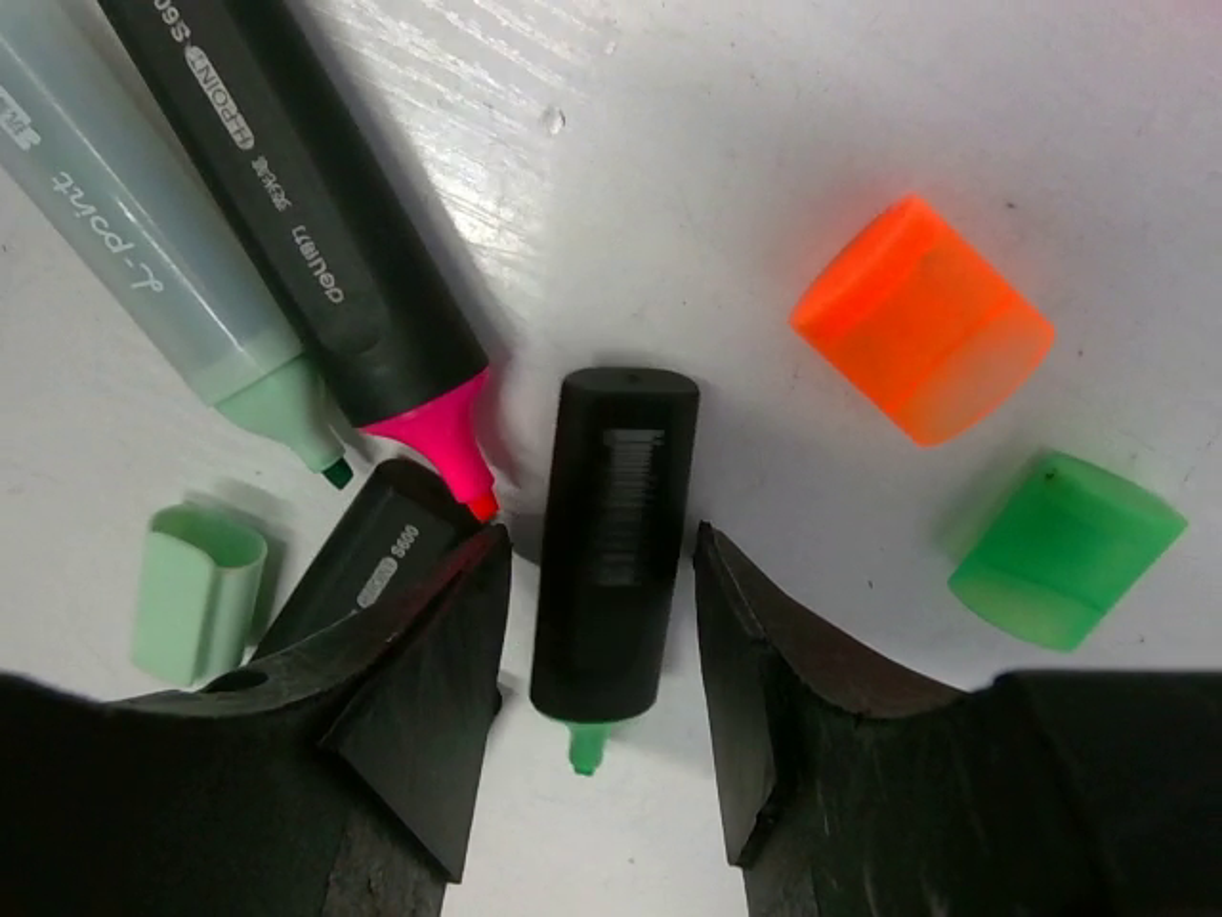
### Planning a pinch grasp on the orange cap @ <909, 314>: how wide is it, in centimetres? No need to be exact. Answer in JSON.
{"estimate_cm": 3}

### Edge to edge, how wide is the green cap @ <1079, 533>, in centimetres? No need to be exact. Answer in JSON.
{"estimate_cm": 3}

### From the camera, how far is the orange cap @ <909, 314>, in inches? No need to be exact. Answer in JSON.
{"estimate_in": 4}

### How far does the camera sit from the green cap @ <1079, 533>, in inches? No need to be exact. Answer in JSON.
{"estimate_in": 5}

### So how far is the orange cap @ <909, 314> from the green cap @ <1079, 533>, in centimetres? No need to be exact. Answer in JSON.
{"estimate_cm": 5}

